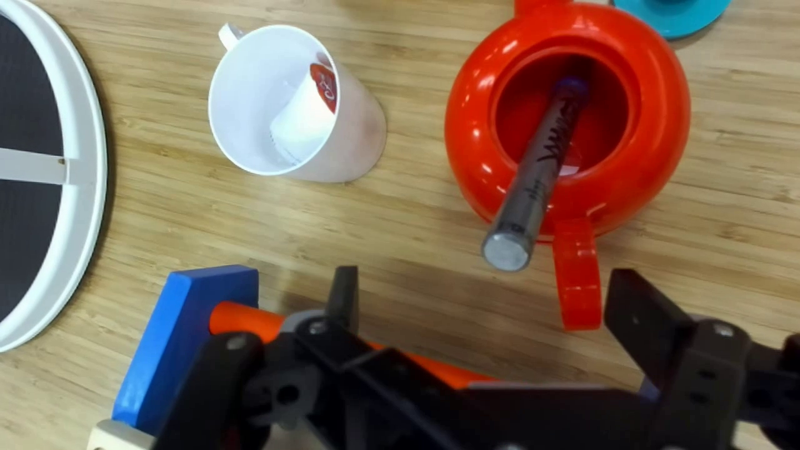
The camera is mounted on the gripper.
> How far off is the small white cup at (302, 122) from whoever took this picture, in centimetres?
The depth is 24.9 centimetres.
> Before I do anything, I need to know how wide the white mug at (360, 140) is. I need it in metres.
About 0.097 metres.
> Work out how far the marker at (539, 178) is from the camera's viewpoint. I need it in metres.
Depth: 0.156 metres.
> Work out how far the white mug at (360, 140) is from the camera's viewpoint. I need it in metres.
Maybe 0.248 metres.
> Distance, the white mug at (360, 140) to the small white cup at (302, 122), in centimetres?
Around 3.3 centimetres.
